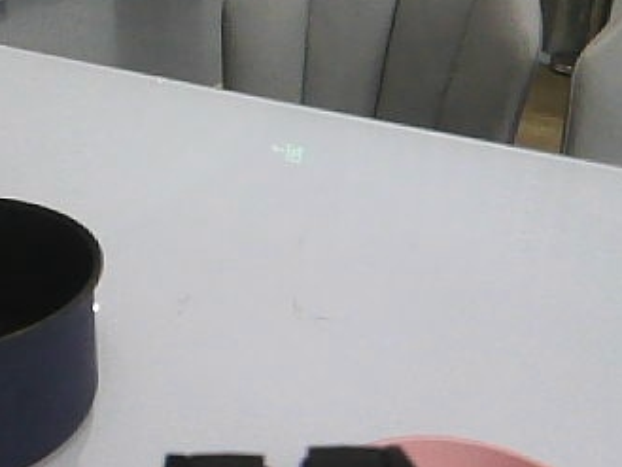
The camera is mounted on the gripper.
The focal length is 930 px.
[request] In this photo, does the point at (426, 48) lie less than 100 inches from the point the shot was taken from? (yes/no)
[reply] yes
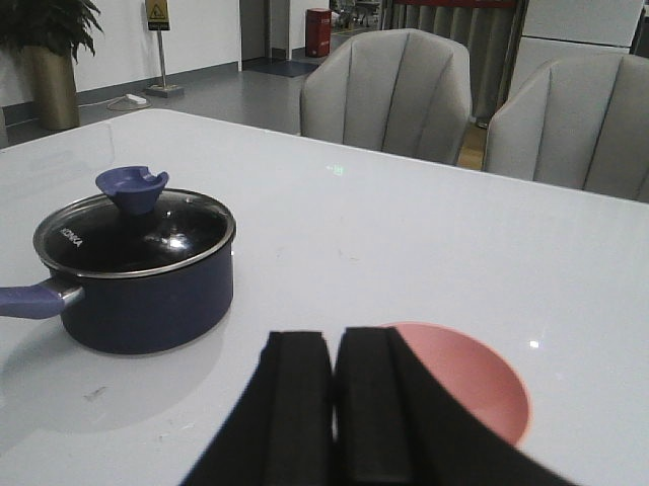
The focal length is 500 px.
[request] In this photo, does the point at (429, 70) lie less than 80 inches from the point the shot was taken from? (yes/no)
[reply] yes
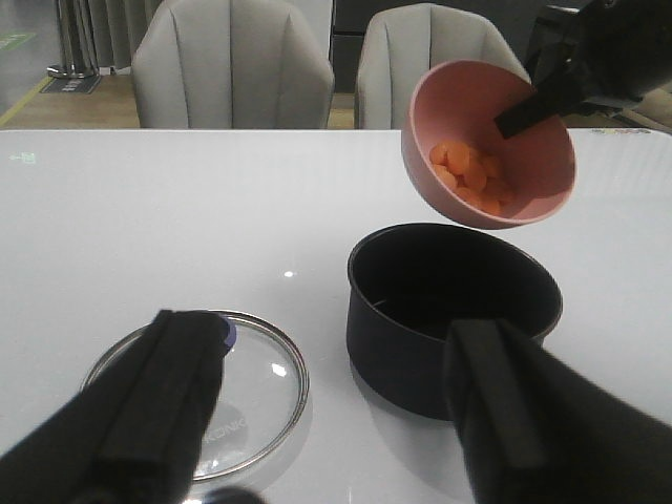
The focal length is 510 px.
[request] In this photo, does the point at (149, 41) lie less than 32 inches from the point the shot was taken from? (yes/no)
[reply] no
